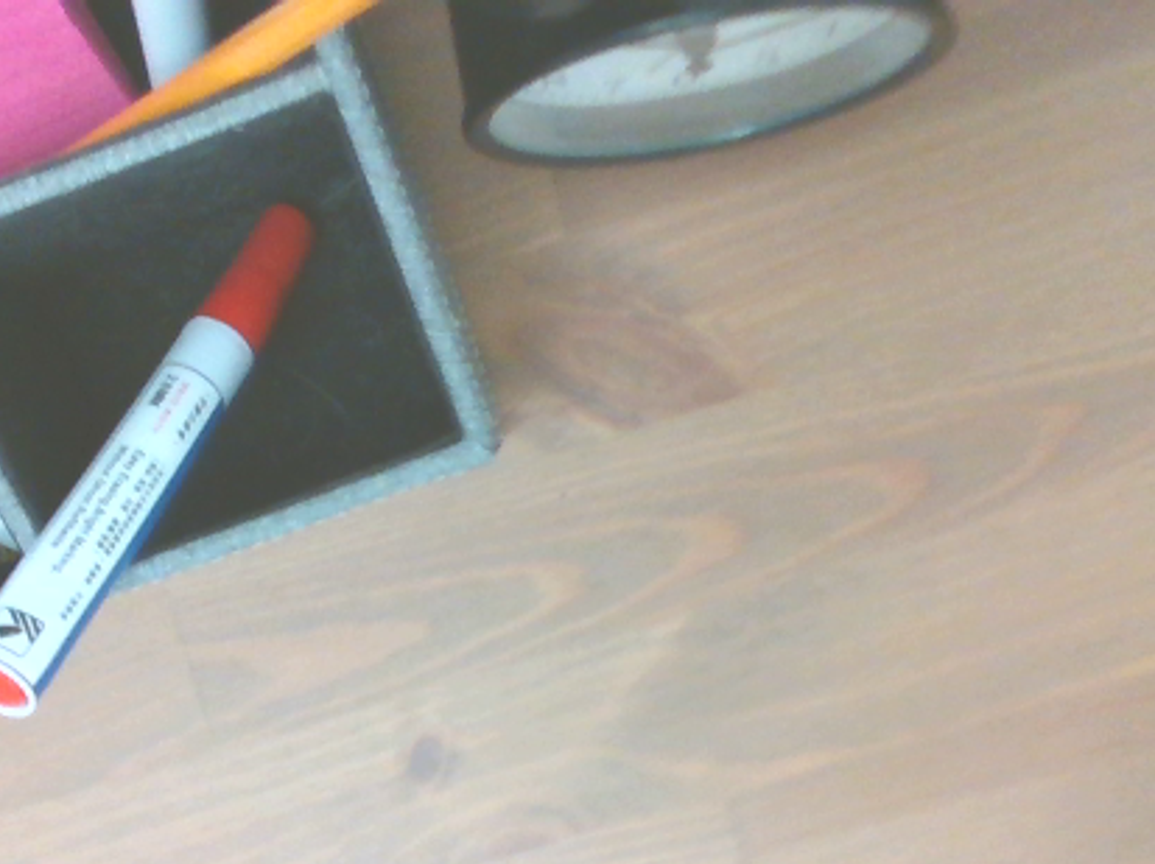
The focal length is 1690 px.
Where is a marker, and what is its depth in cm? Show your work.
Location: (54, 594)
Edges: (109, 439), (177, 483)
Size in the image = √((177 - 109)² + (483 - 439)²) = 81 px
Real size ≈ 1.4 cm
Depth = focal length · real size / size in the image = 1690 · 1.4 / 81 = 29.2 cm
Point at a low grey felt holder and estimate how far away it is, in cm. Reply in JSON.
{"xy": [40, 292], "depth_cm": 37.6}
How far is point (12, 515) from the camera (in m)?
0.314
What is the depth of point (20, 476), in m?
0.318
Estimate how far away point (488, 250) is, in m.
0.387
